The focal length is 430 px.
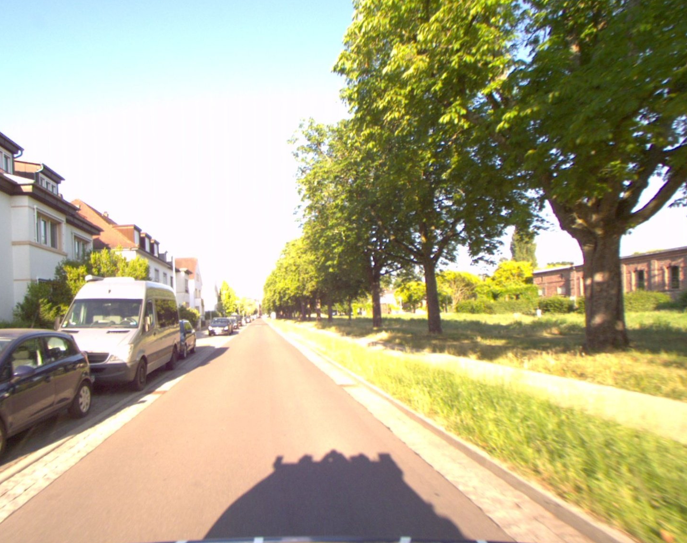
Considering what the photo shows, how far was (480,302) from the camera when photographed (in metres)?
66.5

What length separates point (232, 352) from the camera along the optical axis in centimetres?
1828

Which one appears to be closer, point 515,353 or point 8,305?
point 515,353

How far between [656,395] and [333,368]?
7076mm

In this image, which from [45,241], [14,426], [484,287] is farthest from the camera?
[484,287]

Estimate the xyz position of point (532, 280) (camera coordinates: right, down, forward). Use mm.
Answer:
(25581, 1758, 68601)

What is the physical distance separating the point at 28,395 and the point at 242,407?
3657 millimetres

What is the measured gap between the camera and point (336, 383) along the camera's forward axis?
9.72 meters

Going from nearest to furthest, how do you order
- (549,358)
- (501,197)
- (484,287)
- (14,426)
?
(14,426) < (549,358) < (501,197) < (484,287)

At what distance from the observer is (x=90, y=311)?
10320 mm

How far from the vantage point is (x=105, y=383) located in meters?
7.73

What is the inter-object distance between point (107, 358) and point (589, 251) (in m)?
11.2

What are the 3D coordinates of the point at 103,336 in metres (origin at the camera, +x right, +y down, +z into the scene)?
(-5.17, 1.35, 8.38)

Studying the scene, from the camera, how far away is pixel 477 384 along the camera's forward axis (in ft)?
24.6

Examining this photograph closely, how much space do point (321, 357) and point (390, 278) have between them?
852 inches

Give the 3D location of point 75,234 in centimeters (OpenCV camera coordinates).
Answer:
(-1477, -213, 2170)

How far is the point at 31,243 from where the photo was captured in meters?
16.1

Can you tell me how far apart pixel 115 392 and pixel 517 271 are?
82.9 metres

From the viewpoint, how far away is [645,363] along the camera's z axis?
925 cm

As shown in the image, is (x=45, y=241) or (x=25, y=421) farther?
(x=45, y=241)

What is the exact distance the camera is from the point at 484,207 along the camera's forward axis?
51.5ft

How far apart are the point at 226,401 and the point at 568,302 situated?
160 ft

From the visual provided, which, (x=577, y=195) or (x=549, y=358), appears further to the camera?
(x=549, y=358)
